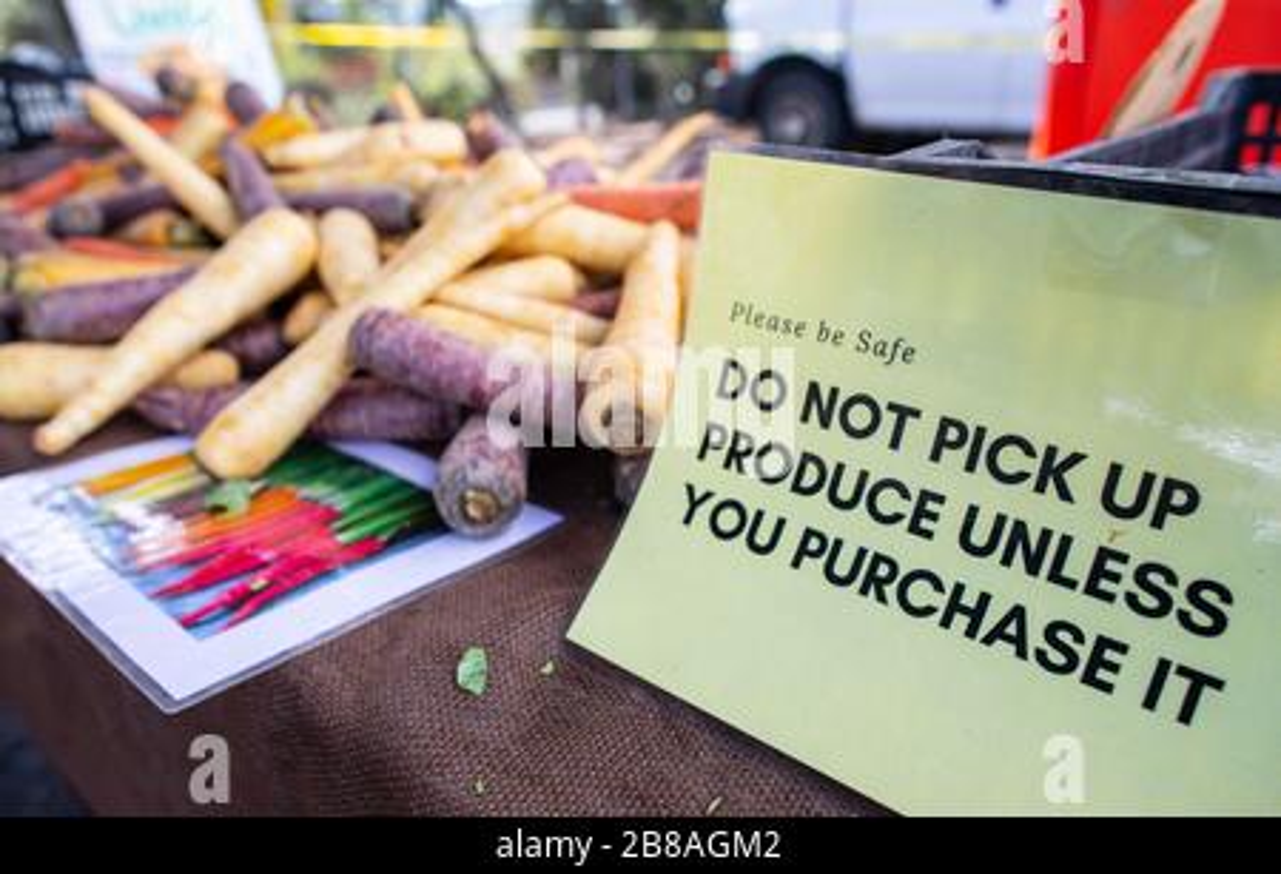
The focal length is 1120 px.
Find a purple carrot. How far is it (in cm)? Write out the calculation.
Location: (331, 425)
Edge pixels: (135, 405), (459, 419)
Apparent span = sqrt((459 - 135)^2 + (419 - 405)^2) = 324 px
Physical span ≈ 15.6 cm
Depth = focal length * physical span / apparent span = 1120 * 15.6 / 324 = 53.9 cm
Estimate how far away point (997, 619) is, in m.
0.335
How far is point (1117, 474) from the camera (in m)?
0.319
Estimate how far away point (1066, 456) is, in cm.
32.5
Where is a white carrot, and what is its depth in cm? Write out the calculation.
Location: (388, 291)
Edge pixels: (209, 468), (536, 169)
Apparent span = sqrt((536 - 209)^2 + (468 - 169)^2) = 443 px
Physical span ≈ 20.8 cm
Depth = focal length * physical span / apparent span = 1120 * 20.8 / 443 = 52.6 cm
